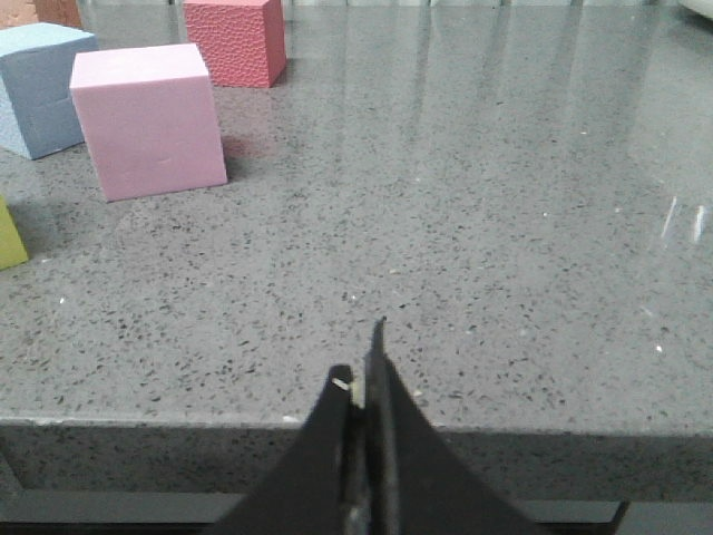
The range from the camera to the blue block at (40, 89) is 31.7 centimetres.
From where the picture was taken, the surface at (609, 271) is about 23.4 centimetres away.
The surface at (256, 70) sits 42.4 centimetres from the camera.
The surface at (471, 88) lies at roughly 43.0 centimetres from the camera.
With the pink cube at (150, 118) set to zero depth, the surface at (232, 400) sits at -9.0 centimetres.
